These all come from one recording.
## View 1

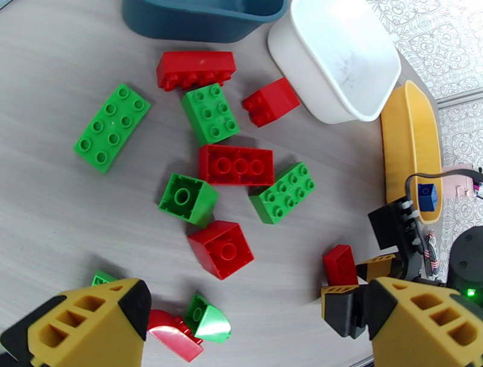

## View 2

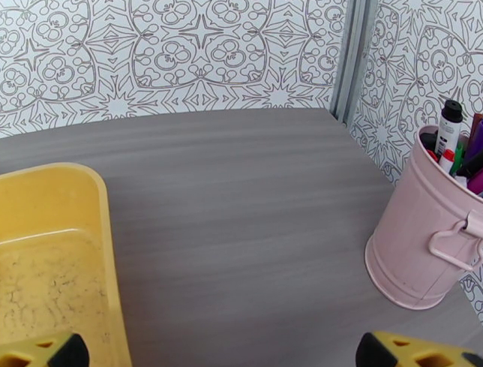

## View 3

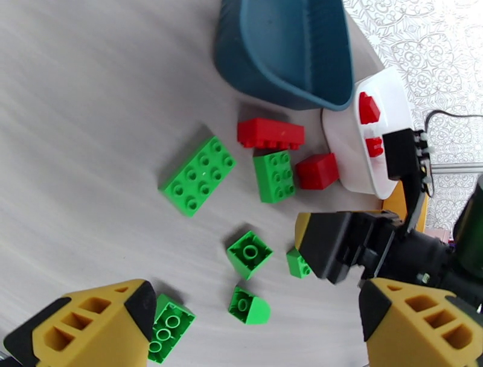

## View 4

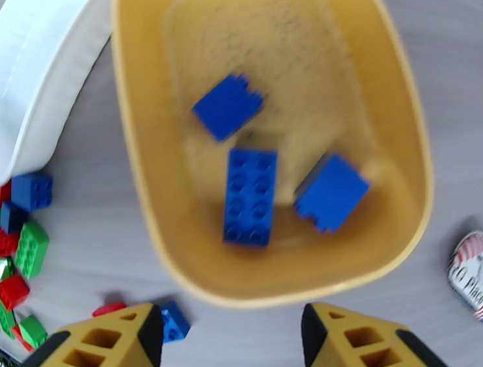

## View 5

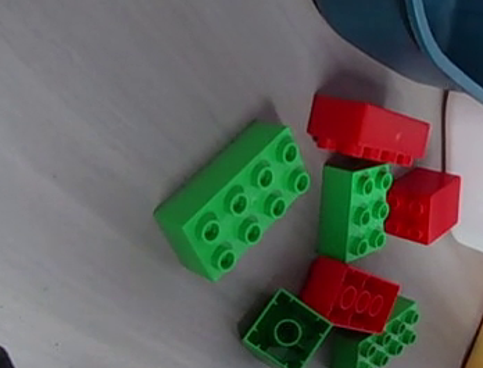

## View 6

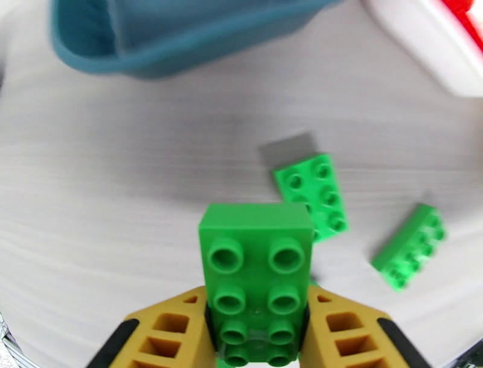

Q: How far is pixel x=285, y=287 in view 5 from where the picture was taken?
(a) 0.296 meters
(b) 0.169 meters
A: a
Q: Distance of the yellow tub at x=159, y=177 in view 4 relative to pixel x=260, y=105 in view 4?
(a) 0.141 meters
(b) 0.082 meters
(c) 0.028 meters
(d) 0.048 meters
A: b
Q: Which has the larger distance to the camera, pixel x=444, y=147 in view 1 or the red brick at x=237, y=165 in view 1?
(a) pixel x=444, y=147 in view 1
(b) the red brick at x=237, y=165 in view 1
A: a
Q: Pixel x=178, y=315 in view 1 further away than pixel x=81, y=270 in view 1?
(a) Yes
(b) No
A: a
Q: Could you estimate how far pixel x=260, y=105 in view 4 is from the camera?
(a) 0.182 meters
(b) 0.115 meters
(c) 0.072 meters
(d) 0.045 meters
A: a
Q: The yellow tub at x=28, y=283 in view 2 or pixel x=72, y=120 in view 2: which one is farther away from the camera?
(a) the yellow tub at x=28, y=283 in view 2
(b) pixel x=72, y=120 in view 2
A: b
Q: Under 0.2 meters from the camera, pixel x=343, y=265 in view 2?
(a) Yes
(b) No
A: b
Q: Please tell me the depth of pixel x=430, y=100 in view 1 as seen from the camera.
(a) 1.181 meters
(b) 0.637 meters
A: b
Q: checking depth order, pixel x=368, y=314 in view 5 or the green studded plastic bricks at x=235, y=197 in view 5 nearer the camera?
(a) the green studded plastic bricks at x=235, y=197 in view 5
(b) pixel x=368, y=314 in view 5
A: a
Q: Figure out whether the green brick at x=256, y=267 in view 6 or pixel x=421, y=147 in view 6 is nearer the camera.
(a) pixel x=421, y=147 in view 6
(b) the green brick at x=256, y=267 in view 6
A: b
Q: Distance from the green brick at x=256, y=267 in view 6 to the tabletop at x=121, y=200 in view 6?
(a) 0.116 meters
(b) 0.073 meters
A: a
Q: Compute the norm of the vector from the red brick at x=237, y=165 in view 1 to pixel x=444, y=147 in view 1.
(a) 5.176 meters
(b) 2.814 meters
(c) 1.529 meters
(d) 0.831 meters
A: d
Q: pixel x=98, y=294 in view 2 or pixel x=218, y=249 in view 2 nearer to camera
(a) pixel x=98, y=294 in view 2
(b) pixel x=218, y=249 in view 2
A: a
